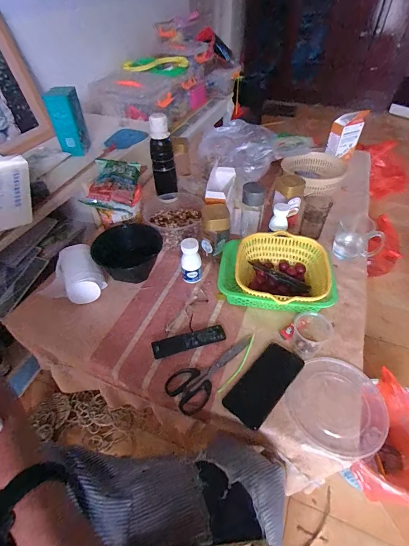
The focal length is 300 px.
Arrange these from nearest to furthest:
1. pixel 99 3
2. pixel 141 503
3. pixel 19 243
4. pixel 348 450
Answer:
pixel 141 503
pixel 348 450
pixel 19 243
pixel 99 3

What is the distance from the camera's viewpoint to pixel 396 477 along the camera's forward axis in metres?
0.679

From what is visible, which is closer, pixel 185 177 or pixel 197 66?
pixel 185 177

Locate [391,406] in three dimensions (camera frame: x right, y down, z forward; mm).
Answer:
(473, 338, 759)

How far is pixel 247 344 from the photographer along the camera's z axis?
1.993 feet

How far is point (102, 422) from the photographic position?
0.887 metres

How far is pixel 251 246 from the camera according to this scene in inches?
28.90

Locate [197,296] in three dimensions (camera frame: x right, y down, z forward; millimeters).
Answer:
(-17, 55, 696)

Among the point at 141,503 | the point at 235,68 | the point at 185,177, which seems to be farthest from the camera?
the point at 235,68

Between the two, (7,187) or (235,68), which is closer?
(7,187)

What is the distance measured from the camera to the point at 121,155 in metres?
1.013

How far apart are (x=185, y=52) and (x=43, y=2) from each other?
0.692 m

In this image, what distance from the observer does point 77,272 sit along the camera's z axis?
674mm

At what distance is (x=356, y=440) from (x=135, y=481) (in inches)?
13.89

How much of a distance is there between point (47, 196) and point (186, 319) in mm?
499

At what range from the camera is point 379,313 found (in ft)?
3.946

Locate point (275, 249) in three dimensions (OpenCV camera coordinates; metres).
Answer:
(0.175, -0.057, 0.735)

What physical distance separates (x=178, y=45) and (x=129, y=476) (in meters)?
1.799

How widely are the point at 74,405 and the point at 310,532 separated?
2.356 ft

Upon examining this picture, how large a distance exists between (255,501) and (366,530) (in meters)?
0.594

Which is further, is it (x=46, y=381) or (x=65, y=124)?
(x=46, y=381)

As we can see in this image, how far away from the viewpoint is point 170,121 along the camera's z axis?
1.377 metres

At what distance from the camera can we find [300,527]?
737mm
